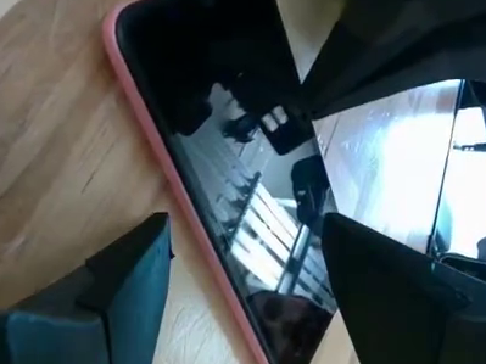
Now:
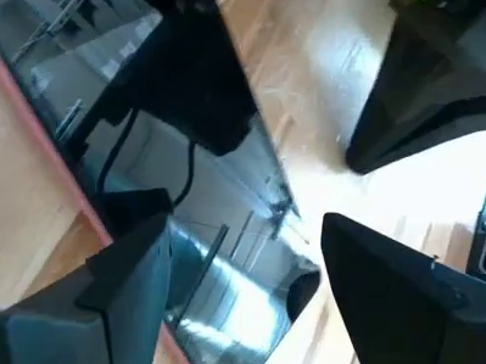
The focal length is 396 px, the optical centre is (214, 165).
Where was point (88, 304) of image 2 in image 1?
on the gripper
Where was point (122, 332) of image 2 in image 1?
on the gripper
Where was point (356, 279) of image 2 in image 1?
on the gripper
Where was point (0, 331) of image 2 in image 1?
on the gripper
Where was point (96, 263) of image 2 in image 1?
on the gripper
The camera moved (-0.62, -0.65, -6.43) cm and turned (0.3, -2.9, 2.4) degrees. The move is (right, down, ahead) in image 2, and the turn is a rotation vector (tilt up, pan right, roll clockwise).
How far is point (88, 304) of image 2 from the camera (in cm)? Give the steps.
Match in image 1: it moves with the camera, so can't triangulate
Depth ≈ 6.0 cm
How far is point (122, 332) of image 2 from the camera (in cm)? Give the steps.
Match in image 1: it moves with the camera, so can't triangulate
Depth ≈ 6.6 cm
